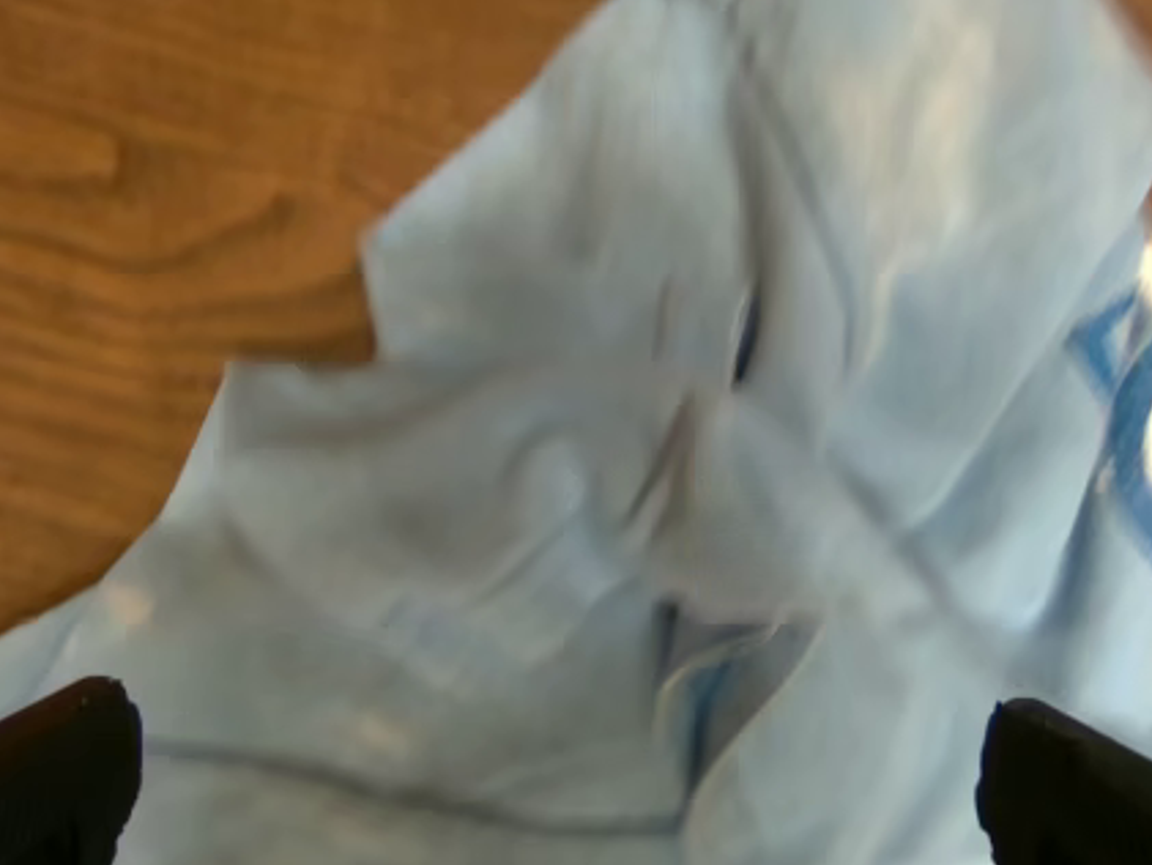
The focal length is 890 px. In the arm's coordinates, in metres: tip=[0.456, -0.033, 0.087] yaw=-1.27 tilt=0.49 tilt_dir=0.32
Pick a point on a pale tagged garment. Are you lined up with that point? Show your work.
Pale tagged garment: at (573, 617)
Spot straight below the gripper: (564, 596)
Gap right in the image ≈ 0.002 m
Gap up in the image ≈ -0.005 m
Image right, in the arm's axes = (cos(yaw), sin(yaw)) = (cos(-1.27), sin(-1.27)) = (0.296, -0.955)
Image up, in the arm's axes = (-sin(yaw), cos(yaw)) = (0.955, 0.296)
Move = gap right × image right + gap up × image up = 0.002 × (0.296, -0.955) + (-0.005) × (0.955, 0.296) = (-0.004, -0.003) m
New position = tip + move = (0.456, -0.033) + (-0.004, -0.003) = (0.452, -0.036) m
Length of the move = √((-0.004)² + (-0.003)²) = 0.005 m
Lined up (within 0.02 m)? 0.005 < 0.02, so yes
